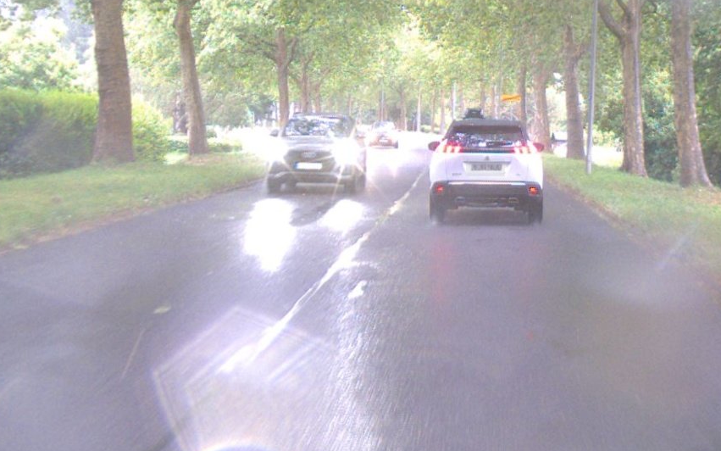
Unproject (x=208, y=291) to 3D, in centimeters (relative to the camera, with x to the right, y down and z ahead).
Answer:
(-129, 53, 1220)

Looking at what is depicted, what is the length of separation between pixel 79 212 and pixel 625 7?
25521mm

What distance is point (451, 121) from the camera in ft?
66.4

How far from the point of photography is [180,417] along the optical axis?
712 cm

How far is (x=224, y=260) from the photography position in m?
14.3

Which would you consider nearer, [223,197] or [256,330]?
[256,330]

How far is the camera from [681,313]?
35.3 ft

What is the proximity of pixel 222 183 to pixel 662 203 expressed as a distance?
10.1m

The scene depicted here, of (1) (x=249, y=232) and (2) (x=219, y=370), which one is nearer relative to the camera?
(2) (x=219, y=370)

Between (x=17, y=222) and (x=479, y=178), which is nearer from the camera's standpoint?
(x=17, y=222)

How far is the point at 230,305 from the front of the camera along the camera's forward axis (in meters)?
11.4

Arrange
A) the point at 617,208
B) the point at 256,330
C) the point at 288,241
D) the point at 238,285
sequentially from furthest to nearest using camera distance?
the point at 617,208, the point at 288,241, the point at 238,285, the point at 256,330

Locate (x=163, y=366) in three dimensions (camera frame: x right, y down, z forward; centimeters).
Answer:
(-117, 80, 860)

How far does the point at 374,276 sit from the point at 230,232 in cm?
502

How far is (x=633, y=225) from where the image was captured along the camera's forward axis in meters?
19.8

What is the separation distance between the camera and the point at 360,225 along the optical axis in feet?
63.6

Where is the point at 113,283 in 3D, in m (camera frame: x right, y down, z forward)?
(-2.18, 0.48, 12.70)

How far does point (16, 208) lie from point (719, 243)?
368 inches

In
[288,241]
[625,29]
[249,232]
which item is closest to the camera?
[288,241]

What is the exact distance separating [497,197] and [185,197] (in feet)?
23.3

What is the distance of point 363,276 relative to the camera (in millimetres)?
13219

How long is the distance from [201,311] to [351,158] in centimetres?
1898

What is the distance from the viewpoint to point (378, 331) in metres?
9.84
